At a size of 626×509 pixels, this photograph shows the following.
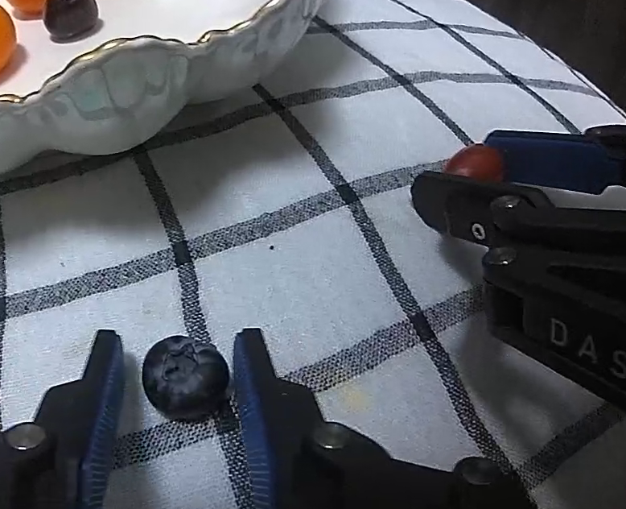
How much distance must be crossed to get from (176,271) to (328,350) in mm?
51

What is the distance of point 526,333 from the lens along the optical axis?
93 mm

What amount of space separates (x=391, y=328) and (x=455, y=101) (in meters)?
0.12

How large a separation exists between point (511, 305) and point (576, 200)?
0.339 feet

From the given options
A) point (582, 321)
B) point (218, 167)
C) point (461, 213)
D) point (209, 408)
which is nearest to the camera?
point (582, 321)

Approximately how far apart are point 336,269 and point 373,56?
0.399 ft

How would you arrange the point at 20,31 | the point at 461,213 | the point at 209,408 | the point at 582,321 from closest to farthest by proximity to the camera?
the point at 582,321 < the point at 209,408 < the point at 461,213 < the point at 20,31

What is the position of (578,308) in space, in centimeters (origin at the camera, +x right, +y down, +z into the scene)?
(4.9, 1.0, 8.0)

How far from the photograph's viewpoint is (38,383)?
0.12 metres

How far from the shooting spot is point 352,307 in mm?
143

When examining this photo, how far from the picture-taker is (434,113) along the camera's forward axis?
19.9cm

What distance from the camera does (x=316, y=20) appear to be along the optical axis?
239 mm

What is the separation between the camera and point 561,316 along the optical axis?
0.08 m

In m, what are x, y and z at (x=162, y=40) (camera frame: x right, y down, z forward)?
(-0.033, -0.050, 0.104)

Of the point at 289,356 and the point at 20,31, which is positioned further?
the point at 20,31

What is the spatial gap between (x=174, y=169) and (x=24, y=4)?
0.15 meters

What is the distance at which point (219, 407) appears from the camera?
12.0 cm

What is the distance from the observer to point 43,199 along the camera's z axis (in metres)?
0.15

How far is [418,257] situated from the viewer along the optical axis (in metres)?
0.16

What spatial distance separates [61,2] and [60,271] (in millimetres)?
142

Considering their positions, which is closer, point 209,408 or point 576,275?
point 576,275

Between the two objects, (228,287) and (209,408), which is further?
(228,287)

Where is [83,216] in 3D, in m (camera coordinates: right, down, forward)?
(-0.076, -0.012, 0.152)
